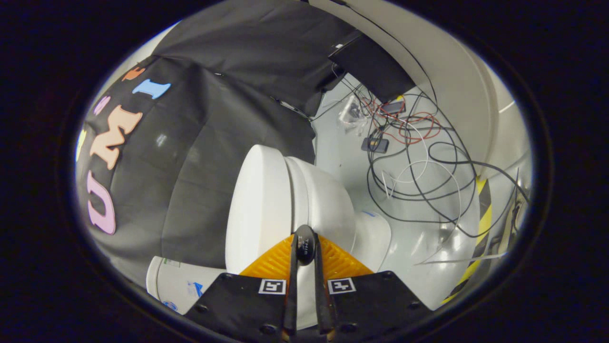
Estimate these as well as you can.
Operator: Between the pale floor at <428, 238> and the spot at pixel <343, 128>, which is further from where the shot was taken?
Robot: The spot at pixel <343, 128>
Operator: The pale floor at <428, 238> from the spot at pixel <438, 144>, distance (inches)? No need to be exact.
Robot: 12 in
Operator: Camera-to-spot at pixel <396, 91> range (inches)? No need to be exact.
Robot: 18 in
Operator: How far apart are the spot at pixel <187, 202> and the spot at pixel <365, 113> in real space, point to point (inches)? No need to be exact.
Robot: 36 in
Operator: How far is the spot at pixel <438, 144> from me, looking through this camera (inches)? No need to be exact.
Robot: 13 in
Operator: Say whether the spot at pixel <187, 202> is located less than 8.8 in from the camera that shot this. Answer yes or no.
Robot: No
Operator: In terms of distance to the camera, which is greater: the spot at pixel <365, 113> or the spot at pixel <437, 190>?
Robot: The spot at pixel <365, 113>
